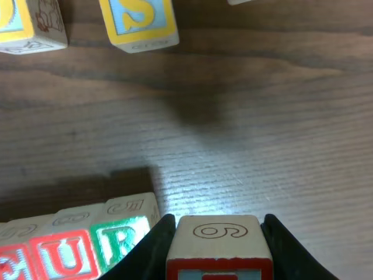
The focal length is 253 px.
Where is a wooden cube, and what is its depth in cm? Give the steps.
Location: (218, 243)
Edges: (169, 247), (268, 247)
Size in pixels = 268 - 169 = 99 px
Actual size ≈ 2.9 cm
Distance = focal length · actual size / size in pixels = 253 · 2.9 / 99 = 7.4 cm
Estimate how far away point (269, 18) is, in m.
0.142
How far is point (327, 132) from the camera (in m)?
0.159
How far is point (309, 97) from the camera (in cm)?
15.4
